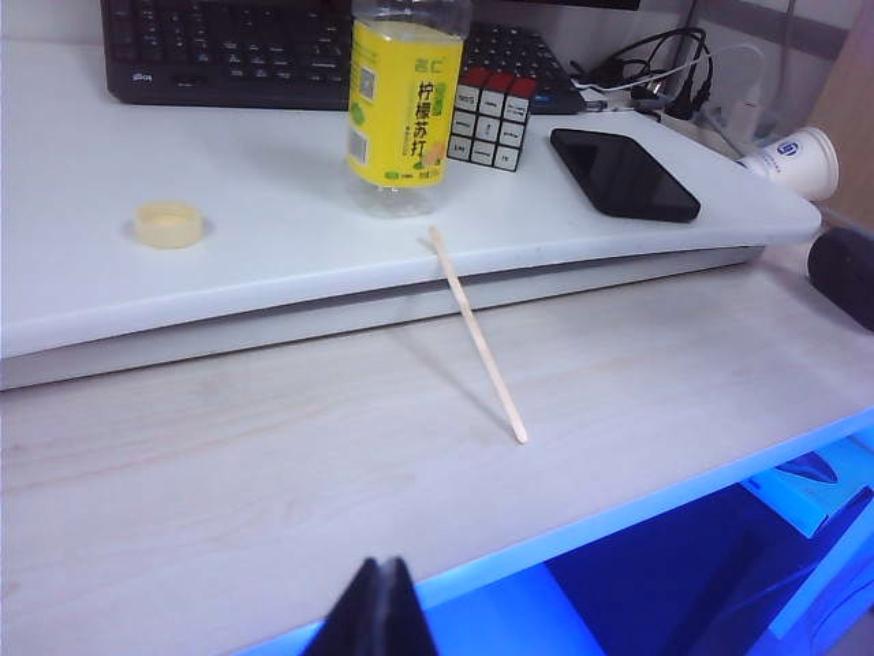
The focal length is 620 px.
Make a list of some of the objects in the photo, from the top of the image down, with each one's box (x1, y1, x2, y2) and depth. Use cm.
black keyboard: [101, 0, 582, 113]; 53.4 cm
yellow labeled plastic bottle: [347, 0, 471, 216]; 34.0 cm
black cable: [587, 27, 713, 87]; 84.9 cm
black cable: [649, 34, 714, 113]; 78.5 cm
black cable: [665, 40, 710, 120]; 78.8 cm
Rubik's cube: [448, 67, 537, 171]; 46.5 cm
white paper cup: [737, 127, 838, 201]; 58.8 cm
black smartphone: [550, 128, 701, 223]; 48.2 cm
wooden stick: [429, 227, 528, 444]; 33.7 cm

